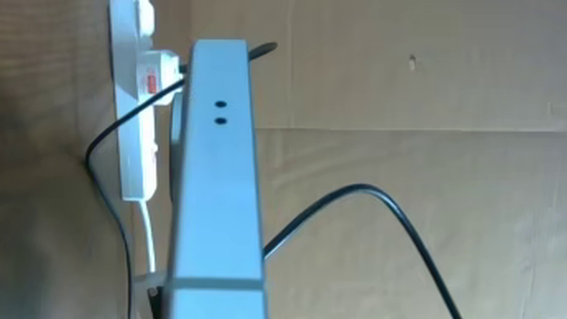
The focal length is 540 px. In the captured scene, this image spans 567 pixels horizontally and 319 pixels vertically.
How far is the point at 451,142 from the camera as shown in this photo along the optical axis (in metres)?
0.937

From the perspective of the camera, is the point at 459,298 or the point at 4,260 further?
the point at 459,298

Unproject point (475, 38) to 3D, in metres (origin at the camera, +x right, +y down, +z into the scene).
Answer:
(0.294, -0.187, 0.897)

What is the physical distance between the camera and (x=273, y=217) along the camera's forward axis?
98.7 cm

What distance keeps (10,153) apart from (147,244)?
11.23 inches

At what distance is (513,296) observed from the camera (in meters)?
0.991

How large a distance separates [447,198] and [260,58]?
398 millimetres

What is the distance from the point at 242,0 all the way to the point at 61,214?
0.613 metres

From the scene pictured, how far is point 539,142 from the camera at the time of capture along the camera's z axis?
36.50 inches

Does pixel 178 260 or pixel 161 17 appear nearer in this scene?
pixel 178 260

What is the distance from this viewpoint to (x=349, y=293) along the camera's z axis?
1009 mm

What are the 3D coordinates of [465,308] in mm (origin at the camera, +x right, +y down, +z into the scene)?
(322, 268, 1002)

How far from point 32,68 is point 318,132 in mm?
652

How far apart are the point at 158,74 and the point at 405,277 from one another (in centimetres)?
67.3

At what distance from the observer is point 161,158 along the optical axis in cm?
70.0

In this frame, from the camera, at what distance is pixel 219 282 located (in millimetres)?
78

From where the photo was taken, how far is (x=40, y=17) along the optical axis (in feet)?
1.137

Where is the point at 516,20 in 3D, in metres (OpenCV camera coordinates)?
(0.350, -0.210, 0.887)

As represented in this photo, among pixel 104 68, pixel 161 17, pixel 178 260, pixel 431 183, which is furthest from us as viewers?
pixel 431 183

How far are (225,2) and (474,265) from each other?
62.5cm

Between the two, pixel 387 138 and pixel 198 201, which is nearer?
pixel 198 201

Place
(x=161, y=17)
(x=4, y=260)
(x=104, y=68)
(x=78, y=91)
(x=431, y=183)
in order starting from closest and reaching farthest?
(x=4, y=260)
(x=78, y=91)
(x=104, y=68)
(x=161, y=17)
(x=431, y=183)

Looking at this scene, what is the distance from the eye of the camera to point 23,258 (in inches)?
12.69
